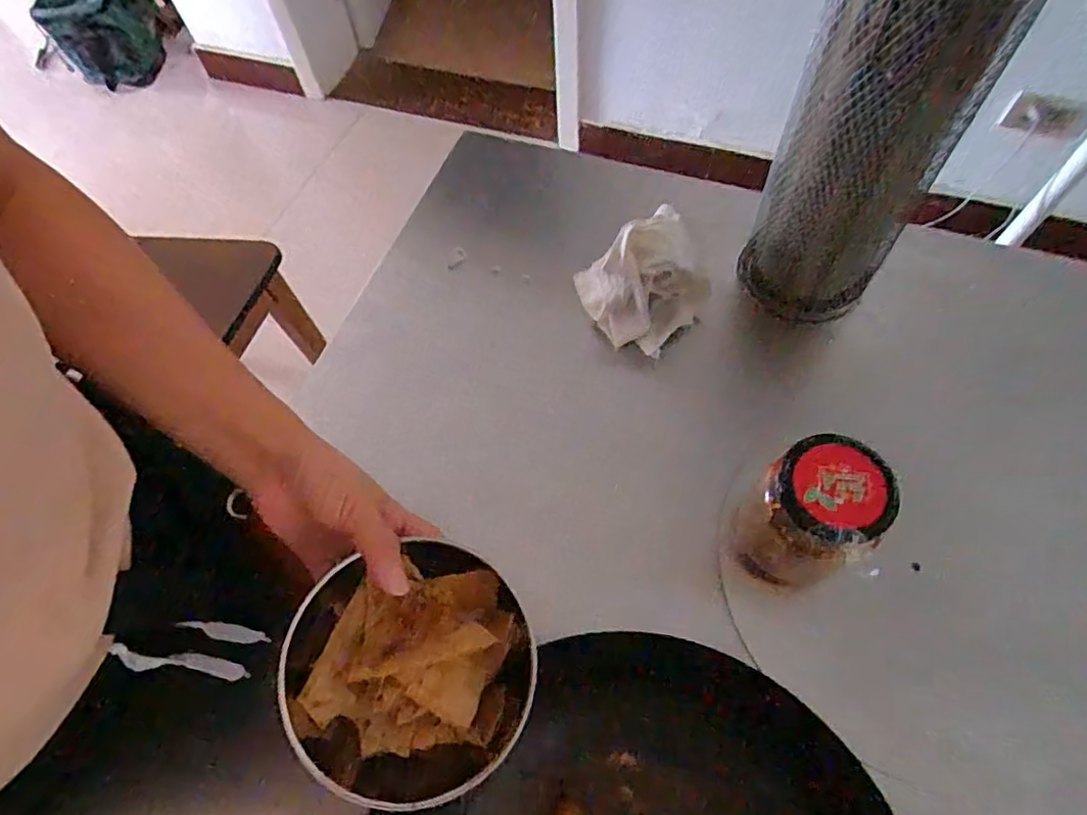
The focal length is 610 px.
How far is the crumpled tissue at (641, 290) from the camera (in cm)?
58.1
